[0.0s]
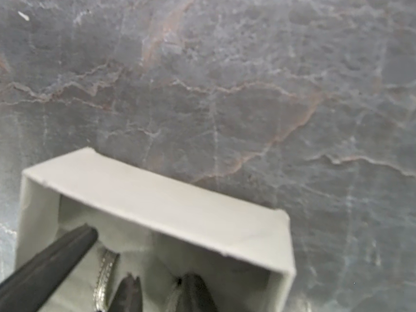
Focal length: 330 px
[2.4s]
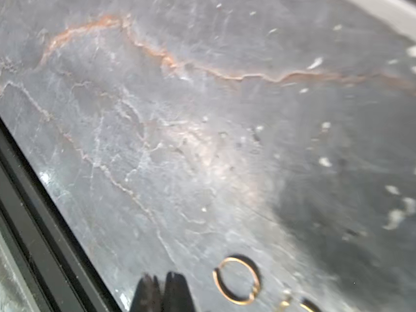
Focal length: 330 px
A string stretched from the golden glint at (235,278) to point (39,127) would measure 15.7 cm.
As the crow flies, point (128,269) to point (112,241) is 1.7 cm.
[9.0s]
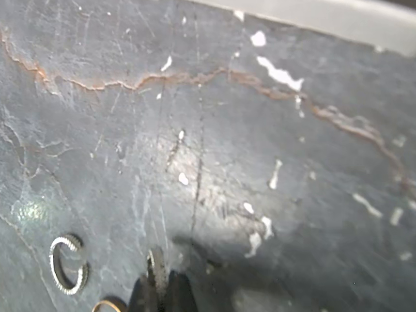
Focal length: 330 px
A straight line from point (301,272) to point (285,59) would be 5.1 cm long.
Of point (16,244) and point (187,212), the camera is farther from point (16,244).
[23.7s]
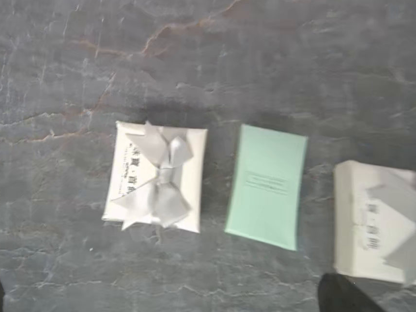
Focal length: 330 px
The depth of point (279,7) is 32.0 cm.
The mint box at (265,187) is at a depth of 26.0 cm.
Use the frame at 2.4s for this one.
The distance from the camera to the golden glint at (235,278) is 15.4 cm.
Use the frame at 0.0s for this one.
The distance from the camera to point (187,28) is 10.2 cm.
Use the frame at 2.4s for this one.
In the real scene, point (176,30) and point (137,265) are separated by 11.8 cm, point to point.
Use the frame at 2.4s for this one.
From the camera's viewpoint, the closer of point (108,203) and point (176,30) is point (176,30).
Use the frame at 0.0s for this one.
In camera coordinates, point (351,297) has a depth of 11.3 cm.
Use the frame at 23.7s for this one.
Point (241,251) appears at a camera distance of 28.1 cm.
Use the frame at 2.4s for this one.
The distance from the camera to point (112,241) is 18.9 cm.
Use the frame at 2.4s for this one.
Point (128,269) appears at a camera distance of 18.5 cm.
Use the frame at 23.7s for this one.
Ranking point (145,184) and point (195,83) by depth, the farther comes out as point (195,83).
